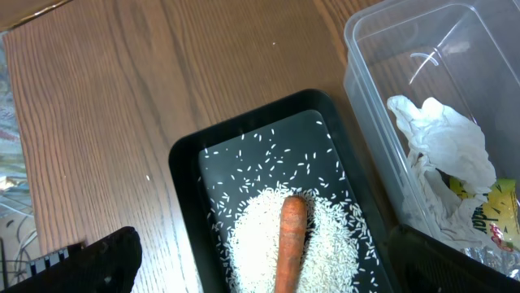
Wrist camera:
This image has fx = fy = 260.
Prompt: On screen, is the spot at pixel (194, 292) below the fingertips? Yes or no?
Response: Yes.

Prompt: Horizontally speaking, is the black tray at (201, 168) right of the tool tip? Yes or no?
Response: No

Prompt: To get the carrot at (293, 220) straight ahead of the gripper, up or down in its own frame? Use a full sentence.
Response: For pointing at the carrot at (293, 220), the required vertical shift in the gripper's own frame is down.

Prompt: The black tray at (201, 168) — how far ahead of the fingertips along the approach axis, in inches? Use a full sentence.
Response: Looking down the gripper's axis, the fingertips are behind the black tray at (201, 168) by 8 in.

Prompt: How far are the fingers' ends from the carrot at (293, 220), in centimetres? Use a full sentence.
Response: From the end effector fingertips to the carrot at (293, 220) it is 18 cm.

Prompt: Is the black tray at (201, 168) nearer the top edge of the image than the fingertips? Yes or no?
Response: Yes.

